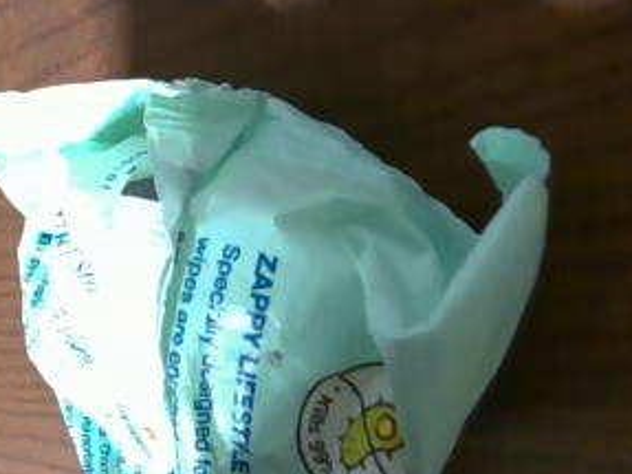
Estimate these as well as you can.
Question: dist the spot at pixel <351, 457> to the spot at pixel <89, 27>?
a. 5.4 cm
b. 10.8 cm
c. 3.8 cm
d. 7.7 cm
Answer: d

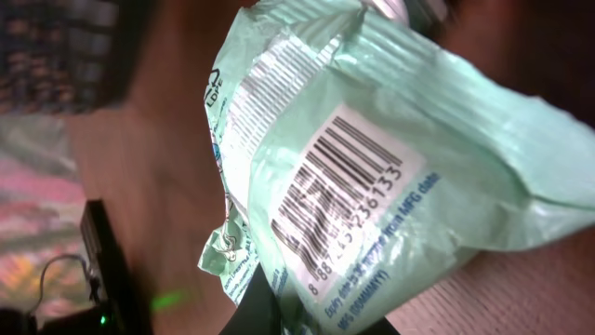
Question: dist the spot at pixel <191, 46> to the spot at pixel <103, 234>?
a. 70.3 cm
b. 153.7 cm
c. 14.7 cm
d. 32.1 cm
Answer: d

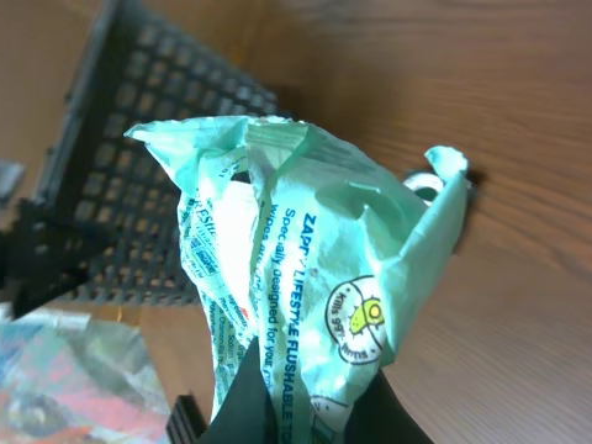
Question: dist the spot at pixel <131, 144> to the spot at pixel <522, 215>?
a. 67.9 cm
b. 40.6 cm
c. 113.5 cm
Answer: b

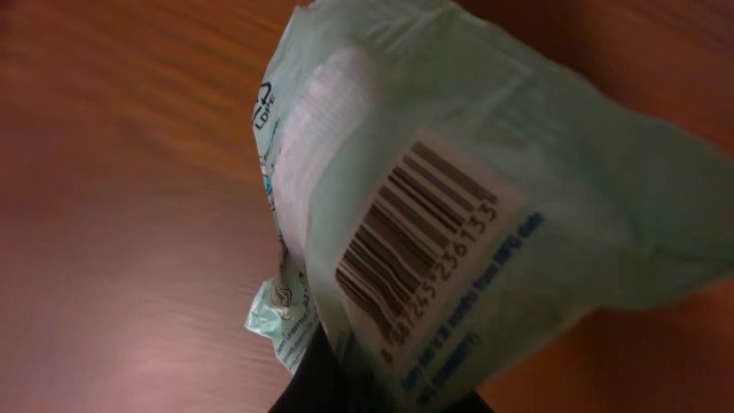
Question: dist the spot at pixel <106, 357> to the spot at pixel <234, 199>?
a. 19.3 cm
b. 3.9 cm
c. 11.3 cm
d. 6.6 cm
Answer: c

